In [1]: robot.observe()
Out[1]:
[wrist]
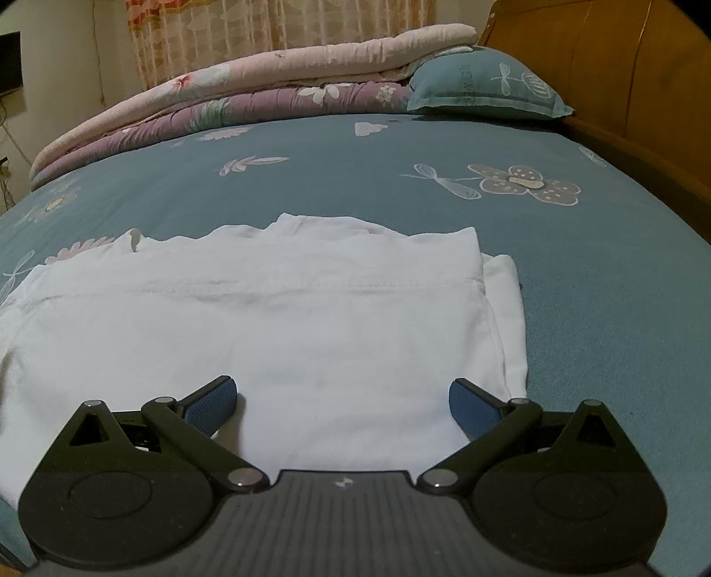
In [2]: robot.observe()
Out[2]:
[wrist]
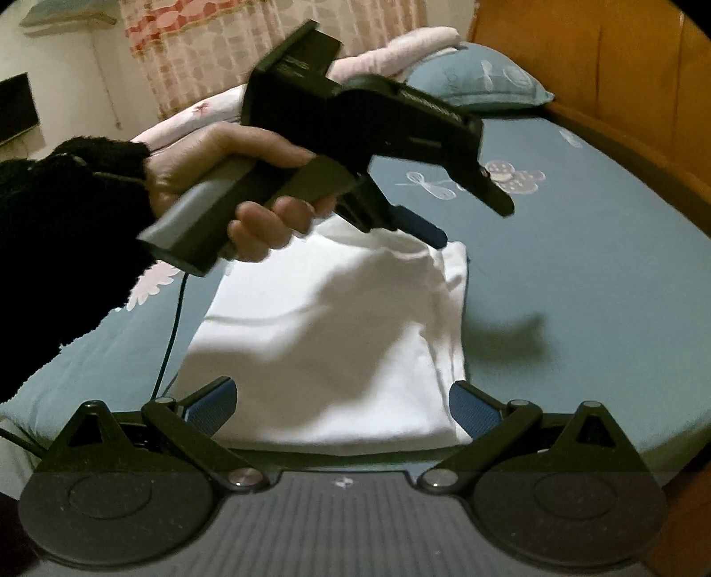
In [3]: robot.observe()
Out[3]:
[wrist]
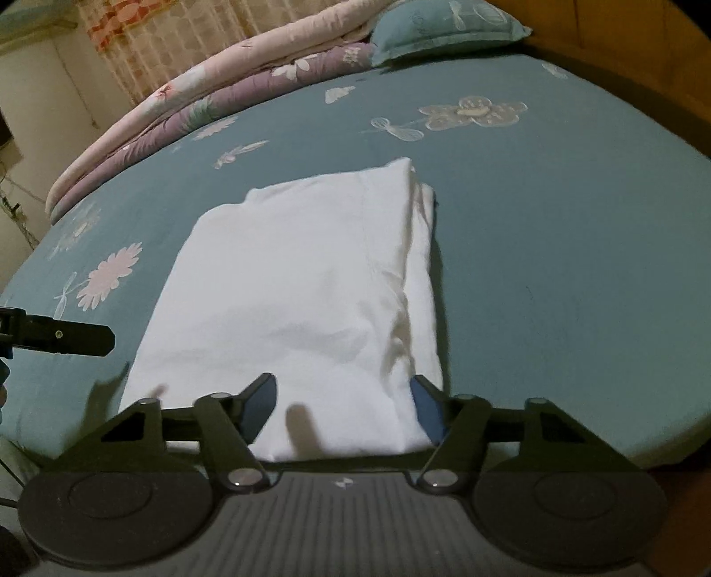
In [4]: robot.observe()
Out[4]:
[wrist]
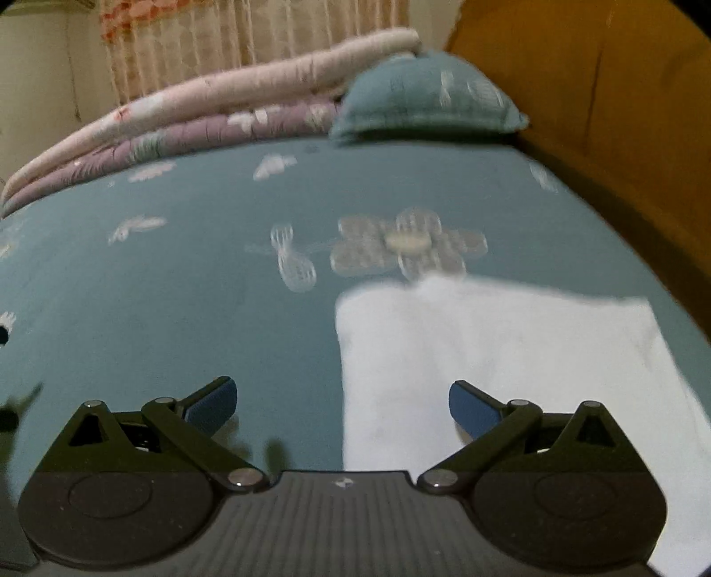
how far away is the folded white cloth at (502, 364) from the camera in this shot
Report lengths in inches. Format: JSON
{"value_in": 6.5}

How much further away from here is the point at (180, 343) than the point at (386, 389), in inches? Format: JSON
{"value_in": 2.2}

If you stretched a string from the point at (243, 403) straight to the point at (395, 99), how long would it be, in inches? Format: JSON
{"value_in": 25.3}

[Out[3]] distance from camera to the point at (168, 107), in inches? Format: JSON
{"value_in": 31.8}

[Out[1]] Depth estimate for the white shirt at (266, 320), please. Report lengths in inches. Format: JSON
{"value_in": 6.7}

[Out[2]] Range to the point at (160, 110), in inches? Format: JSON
{"value_in": 85.4}

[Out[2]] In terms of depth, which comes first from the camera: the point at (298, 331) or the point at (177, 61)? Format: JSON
{"value": "point at (298, 331)"}

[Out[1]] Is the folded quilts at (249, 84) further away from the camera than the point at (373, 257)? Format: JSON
{"value": true}

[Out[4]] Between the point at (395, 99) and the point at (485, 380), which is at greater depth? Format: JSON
{"value": "point at (395, 99)"}

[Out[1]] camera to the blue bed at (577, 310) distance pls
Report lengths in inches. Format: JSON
{"value_in": 6.6}

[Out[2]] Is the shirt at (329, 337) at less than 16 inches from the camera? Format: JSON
{"value": true}

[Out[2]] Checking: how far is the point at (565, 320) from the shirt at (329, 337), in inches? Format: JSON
{"value_in": 7.5}

